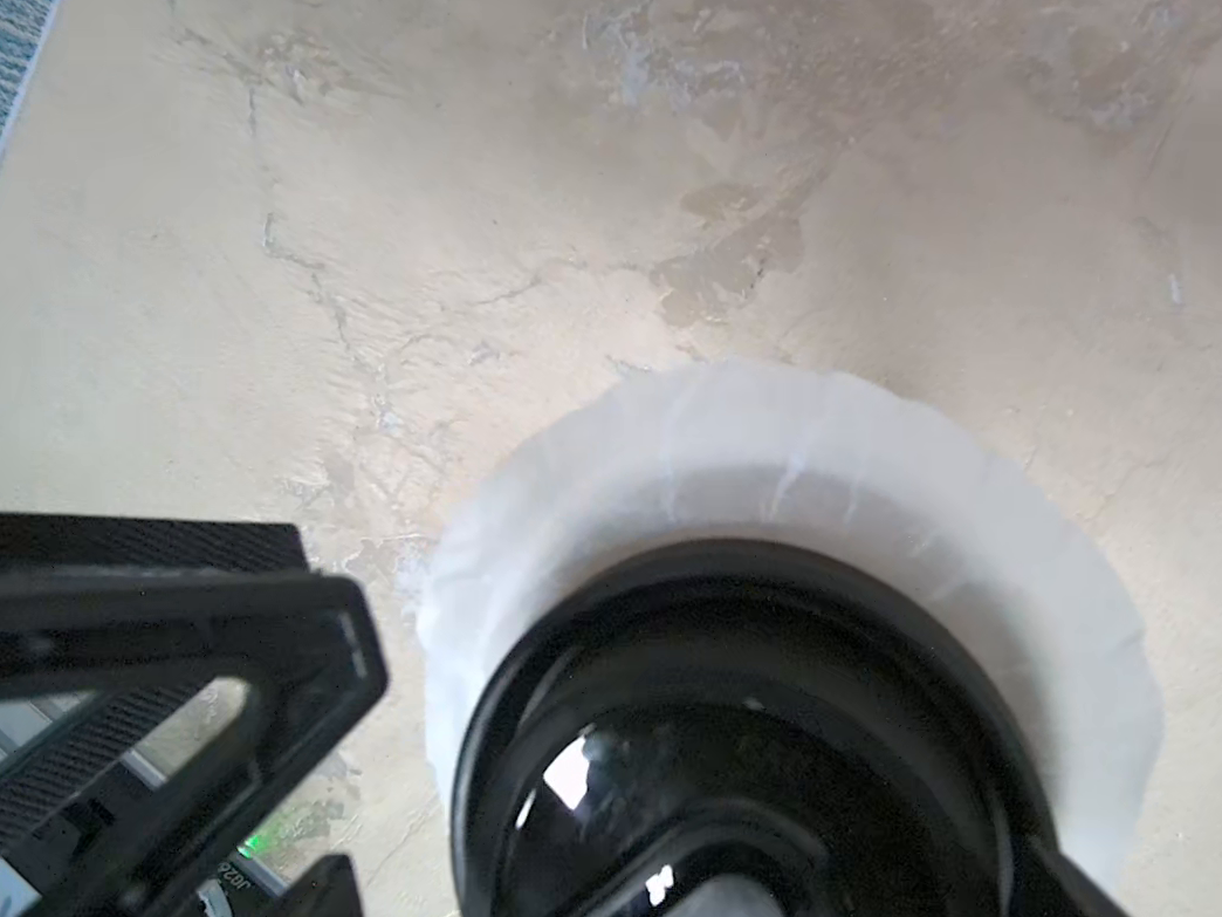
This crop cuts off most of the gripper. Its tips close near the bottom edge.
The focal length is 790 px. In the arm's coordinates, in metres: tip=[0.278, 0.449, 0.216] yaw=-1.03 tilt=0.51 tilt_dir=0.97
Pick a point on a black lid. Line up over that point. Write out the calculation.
Black lid: at (747, 693)
Going straight down, the gripper lands at: (705, 893)
Offset right in the image ≈ 0.005 m
Offset up in the image ≈ 0.024 m
Image right, in the arm's axes = (cos(yaw), sin(yaw)) = (cos(-1.03), sin(-1.03)) = (0.515, -0.857)
Image up, in the arm's axes = (-sin(yaw), cos(yaw)) = (0.857, 0.515)
Move = offset right * image right + offset up * image up = 0.005 * (0.515, -0.857) + 0.024 * (0.857, 0.515) = (0.023, 0.008) m
Goal = tip + move = (0.278, 0.449) + (0.023, 0.008) = (0.301, 0.457) m
Length of the move = sqrt(0.023^2 + 0.008^2) = 0.024 m
Lined up already (within 0.02 m)? 0.024 >= 0.02, so no
